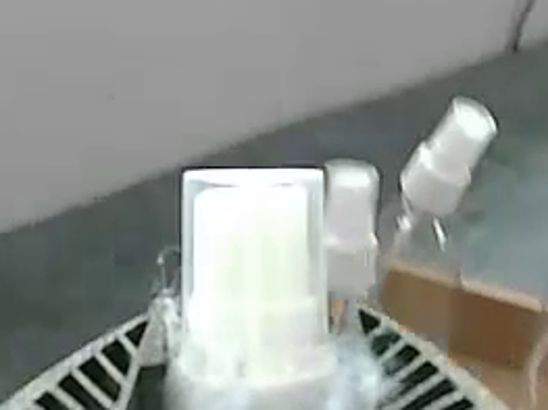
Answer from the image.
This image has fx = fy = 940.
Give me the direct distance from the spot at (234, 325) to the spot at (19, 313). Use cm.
Somewhere around 39 centimetres.
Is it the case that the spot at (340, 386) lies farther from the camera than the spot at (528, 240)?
no
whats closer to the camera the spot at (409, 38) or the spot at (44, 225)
Going with the spot at (44, 225).
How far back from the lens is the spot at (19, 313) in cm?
Approximately 48 centimetres.
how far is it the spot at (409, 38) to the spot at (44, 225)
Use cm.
approx 30 centimetres
